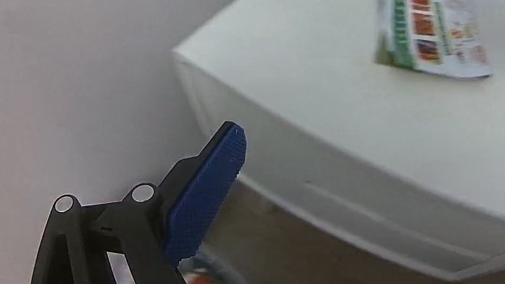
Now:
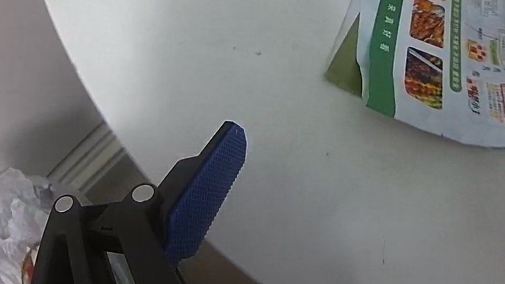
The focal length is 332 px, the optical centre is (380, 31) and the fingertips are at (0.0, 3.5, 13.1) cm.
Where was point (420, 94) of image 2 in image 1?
[428, 59]
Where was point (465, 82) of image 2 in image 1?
[453, 50]
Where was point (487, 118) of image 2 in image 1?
[471, 63]
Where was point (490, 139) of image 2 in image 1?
[475, 73]
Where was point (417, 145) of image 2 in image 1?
[434, 83]
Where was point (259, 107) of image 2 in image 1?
[344, 83]
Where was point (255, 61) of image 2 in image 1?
[334, 62]
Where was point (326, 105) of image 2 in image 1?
[379, 74]
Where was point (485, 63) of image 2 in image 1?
[464, 38]
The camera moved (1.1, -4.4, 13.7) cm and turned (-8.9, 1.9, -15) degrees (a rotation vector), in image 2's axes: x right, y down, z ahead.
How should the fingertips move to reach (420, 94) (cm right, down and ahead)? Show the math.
In image 1: (428, 59)
Lens distortion: small
Corrected for the turn = (428, 59) rotated by (8.9, -1.9, 15) degrees = (415, 18)
Disparity in y = 18 - 94 = -76 px
Pixels from centre = 18 - 31 = -13 px
Depth = (focal length · move down - pixels from centre · move ahead) / disparity = (332 · (-4.4) - (-13) · 13.7) / (-76) = (-1460.8 - (-178.1)) / (-76) = -1282.7 / (-76) = 16.9 cm
Right of the camera = (x - centre x) · depth / focal length = (420 - 380) · 16.9 / 332 = 2.0 cm
Down from the camera = (y - centre y) · depth / focal length = (94 - 31) · 16.9 / 332 = 3.2 cm
Offset = (right, down, depth) - fingertips = (2.0, 3.2, 16.9) - (0.0, 3.5, 13.1) = (2.0, -0.3, 3.8) cm
If I closed now, would that point be between the fingertips? no
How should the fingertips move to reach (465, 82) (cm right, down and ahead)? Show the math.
In image 1: (453, 50)
Lens distortion: small
Corrected for the turn = (453, 50) rotated by (8.9, -1.9, 15) degrees = (441, 16)
Disparity in y = 16 - 82 = -66 px
Pixels from centre = 16 - 31 = -15 px
Depth = (focal length · move down - pixels from centre · move ahead) / disparity = (332 · (-4.4) - (-15) · 13.7) / (-66) = (-1460.8 - (-205.5)) / (-66) = -1255.3 / (-66) = 19.0 cm
Right of the camera ≈ 5.0 cm
Down from the camera ≈ 3.0 cm
Offset = (right, down, depth) - fingertips = (5.0, 3.0, 19.0) - (0.0, 3.5, 13.1) = (5.0, -0.5, 5.9) cm
If I closed now, would that point be between the fingertips? no
